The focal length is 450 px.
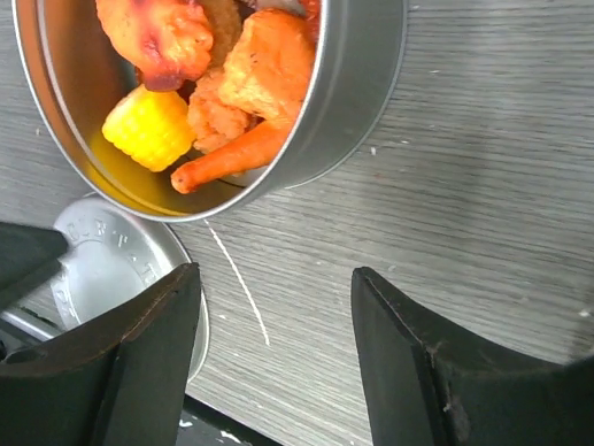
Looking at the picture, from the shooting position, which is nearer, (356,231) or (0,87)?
(356,231)

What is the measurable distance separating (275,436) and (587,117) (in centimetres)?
21.6

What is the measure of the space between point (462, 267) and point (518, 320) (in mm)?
28

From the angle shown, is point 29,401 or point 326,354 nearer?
point 29,401

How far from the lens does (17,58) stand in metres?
0.28

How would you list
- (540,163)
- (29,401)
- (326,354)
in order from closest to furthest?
(29,401)
(540,163)
(326,354)

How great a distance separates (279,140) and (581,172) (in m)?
0.10

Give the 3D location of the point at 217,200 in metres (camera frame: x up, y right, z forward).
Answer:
(0.009, -0.031, 0.174)

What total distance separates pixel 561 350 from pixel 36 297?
35.3 centimetres

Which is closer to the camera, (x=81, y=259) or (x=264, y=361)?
(x=264, y=361)

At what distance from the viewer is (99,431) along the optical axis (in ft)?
0.22

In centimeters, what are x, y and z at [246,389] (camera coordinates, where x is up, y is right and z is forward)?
(-9.4, -2.9, 25.5)

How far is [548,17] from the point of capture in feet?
0.47

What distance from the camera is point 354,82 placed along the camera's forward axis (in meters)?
0.14

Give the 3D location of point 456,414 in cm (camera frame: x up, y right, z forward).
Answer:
(-2.6, 2.2, 6.1)

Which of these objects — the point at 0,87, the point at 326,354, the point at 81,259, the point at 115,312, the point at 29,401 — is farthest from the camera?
the point at 0,87

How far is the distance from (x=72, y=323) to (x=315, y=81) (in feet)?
0.88

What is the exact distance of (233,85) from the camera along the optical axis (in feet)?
0.50

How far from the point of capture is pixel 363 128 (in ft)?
0.56

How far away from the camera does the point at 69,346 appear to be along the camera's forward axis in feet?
0.26

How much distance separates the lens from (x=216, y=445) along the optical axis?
0.28 metres

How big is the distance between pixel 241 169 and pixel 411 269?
0.08 meters

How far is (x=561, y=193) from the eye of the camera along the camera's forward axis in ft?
0.50
